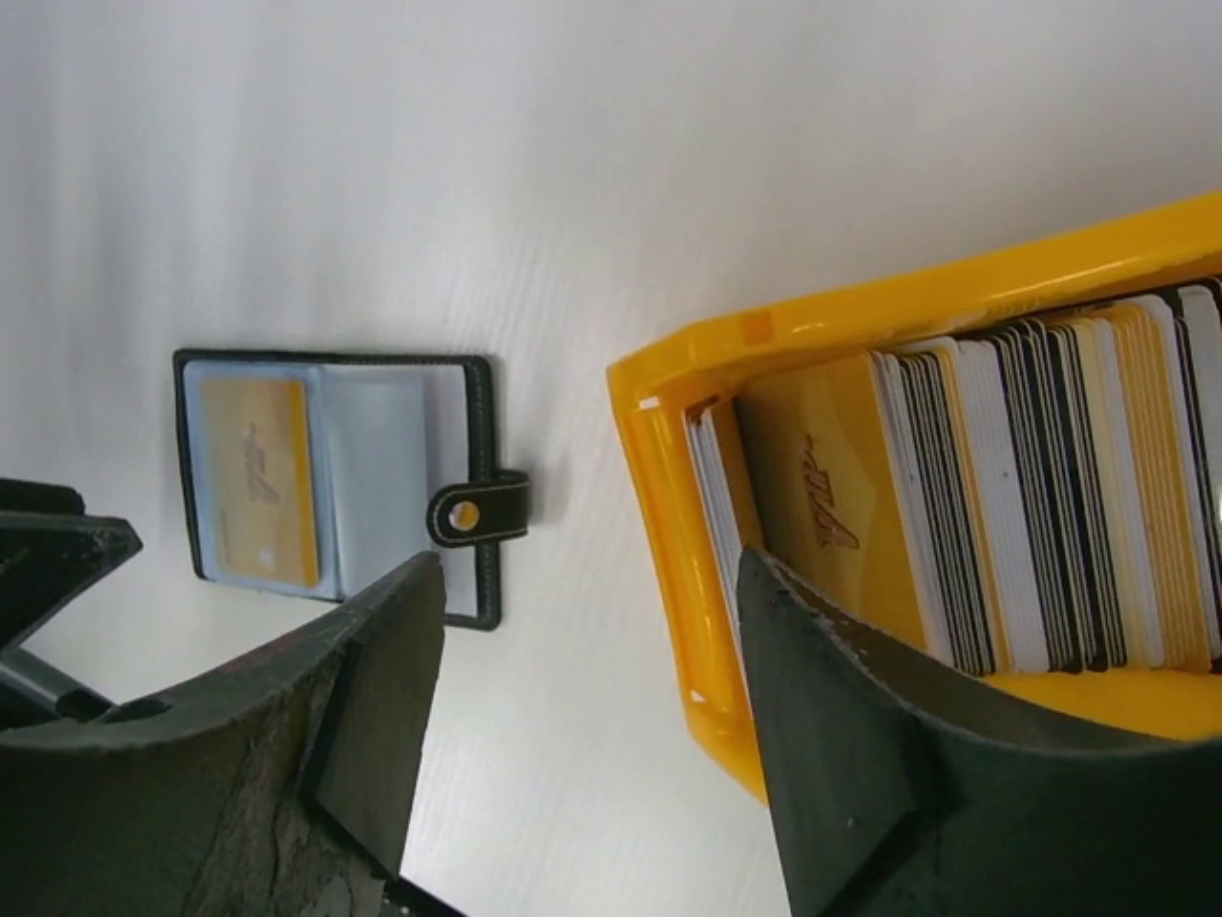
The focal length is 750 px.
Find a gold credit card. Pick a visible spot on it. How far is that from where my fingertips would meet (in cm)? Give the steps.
Where the fingertips would meet: pixel (592, 566), depth: about 14.9 cm
Gold credit card: pixel (256, 421), depth: about 30.3 cm
Forward = object depth - fingertip depth = 30.3 - 14.9 = 15.4 cm
Right of the fingertips: about -14.0 cm
Down from the fingertips: about -3.8 cm
Straight-line distance = sqrt(forward^2 + right^2 + down^2) = sqrt(15.4^2 + (-14.0)^2 + (-3.8)^2) = 21.2 cm
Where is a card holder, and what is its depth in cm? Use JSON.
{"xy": [333, 467], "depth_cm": 29.4}
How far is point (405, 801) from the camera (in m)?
0.118
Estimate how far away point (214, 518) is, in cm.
32.0
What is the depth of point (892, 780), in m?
0.072
